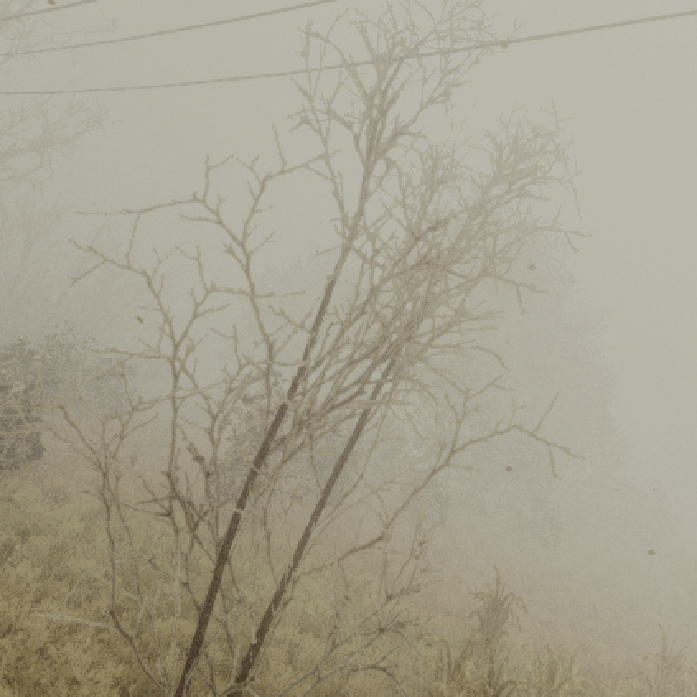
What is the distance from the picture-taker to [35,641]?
7.56 meters

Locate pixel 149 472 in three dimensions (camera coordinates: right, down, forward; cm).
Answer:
(-595, 367, 1705)

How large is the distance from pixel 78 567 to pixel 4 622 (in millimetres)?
1790

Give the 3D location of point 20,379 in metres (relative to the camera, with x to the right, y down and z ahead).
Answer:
(-10.31, 0.89, 17.87)

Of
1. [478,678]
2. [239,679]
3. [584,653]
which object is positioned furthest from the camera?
[584,653]

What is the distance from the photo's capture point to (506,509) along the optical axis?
102 feet

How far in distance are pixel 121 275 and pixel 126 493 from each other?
22755 mm

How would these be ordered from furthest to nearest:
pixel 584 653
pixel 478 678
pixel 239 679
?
pixel 584 653 > pixel 478 678 > pixel 239 679

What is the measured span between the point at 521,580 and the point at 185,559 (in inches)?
555

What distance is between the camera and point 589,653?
13059 mm

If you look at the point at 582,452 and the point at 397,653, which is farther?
the point at 582,452

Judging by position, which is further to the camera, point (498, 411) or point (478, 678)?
point (498, 411)

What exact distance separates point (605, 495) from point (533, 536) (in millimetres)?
13348

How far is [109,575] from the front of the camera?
34.0ft

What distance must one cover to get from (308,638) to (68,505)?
20.1 feet

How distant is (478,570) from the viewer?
18055 millimetres

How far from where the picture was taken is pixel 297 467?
19807 millimetres

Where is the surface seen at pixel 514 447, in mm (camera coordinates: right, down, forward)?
(8629, 4944, 26836)

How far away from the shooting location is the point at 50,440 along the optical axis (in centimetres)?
1734

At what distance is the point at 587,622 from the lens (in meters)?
14.9

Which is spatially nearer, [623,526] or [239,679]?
[239,679]

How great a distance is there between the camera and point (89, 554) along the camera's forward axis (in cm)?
1048

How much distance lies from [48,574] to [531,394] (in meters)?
25.3
